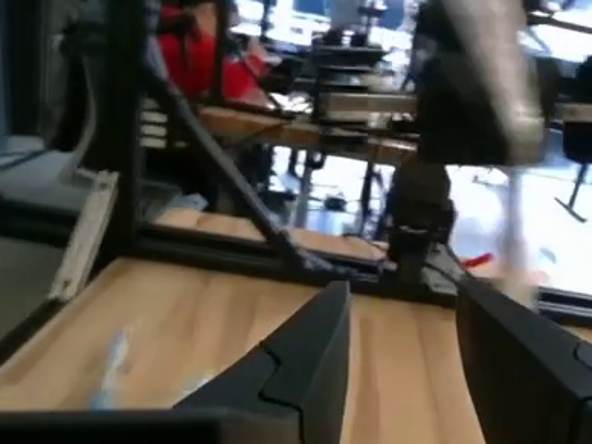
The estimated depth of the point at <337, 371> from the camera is 0.086 meters.
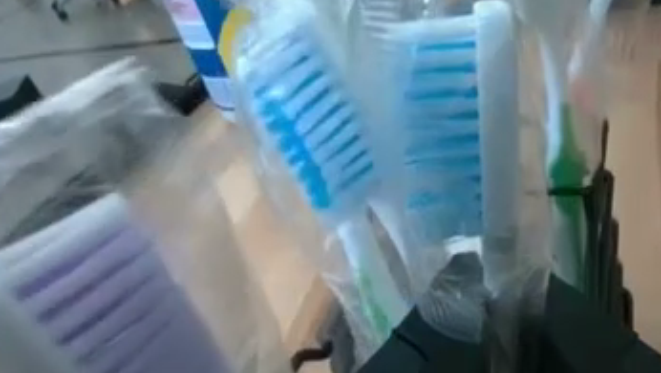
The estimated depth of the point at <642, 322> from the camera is 0.249 meters.
